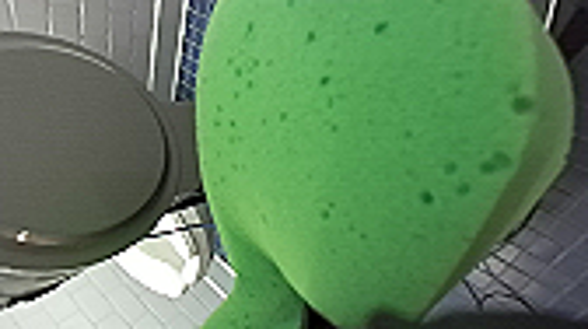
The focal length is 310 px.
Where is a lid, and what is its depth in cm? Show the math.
Position in the image: (85, 145)
Edges: (87, 50), (87, 260)
Size in pixels = 260 − 50 = 210 px
True size ≈ 12.0 cm
Depth = focal length × true size / size in pixels = 310 × 12.0 / 210 = 17.7 cm
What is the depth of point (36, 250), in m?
0.147
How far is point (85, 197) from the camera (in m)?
0.161
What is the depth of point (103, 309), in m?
1.242
